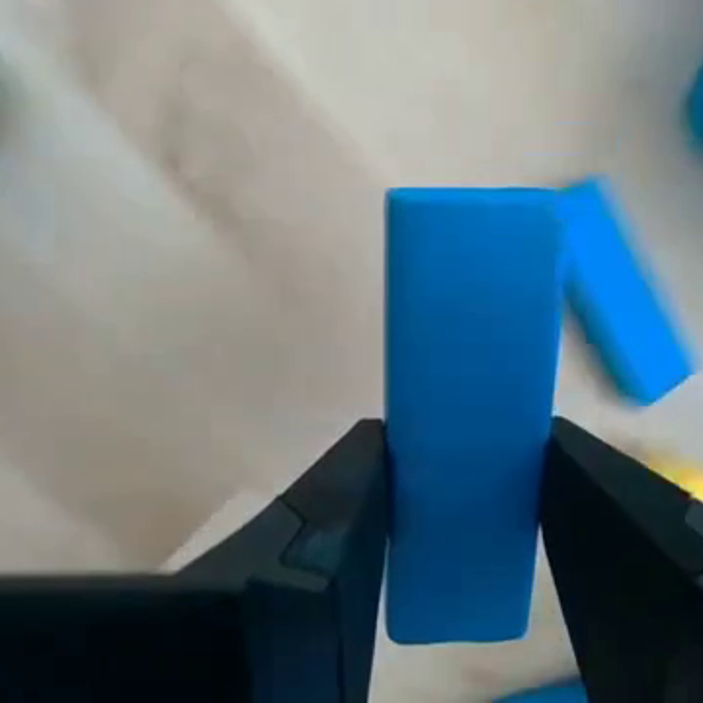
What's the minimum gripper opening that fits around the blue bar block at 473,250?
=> 2.3 cm
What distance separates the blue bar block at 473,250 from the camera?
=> 8.2 cm
